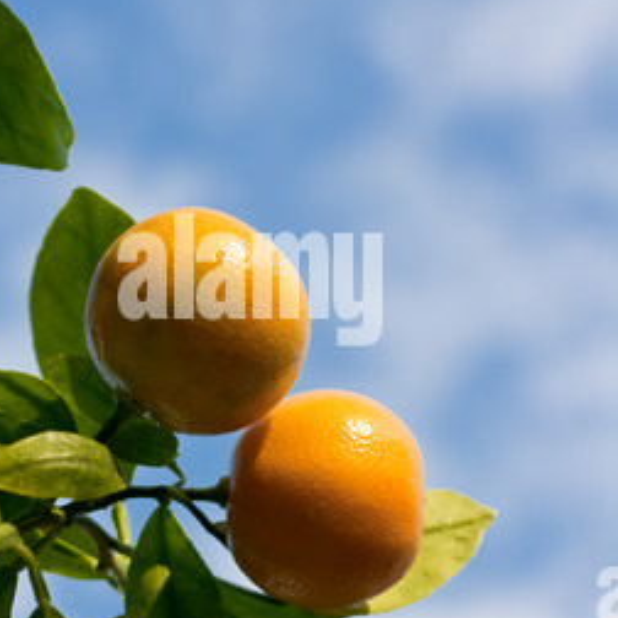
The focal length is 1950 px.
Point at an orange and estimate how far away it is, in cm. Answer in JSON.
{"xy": [327, 501], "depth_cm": 40.7}
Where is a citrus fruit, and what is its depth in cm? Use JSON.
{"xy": [197, 320], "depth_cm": 39.1}
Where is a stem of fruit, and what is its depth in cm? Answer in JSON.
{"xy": [163, 501], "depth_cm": 42.1}
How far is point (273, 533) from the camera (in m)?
0.410
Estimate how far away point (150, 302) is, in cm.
39.4
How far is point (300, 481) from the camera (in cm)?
40.9
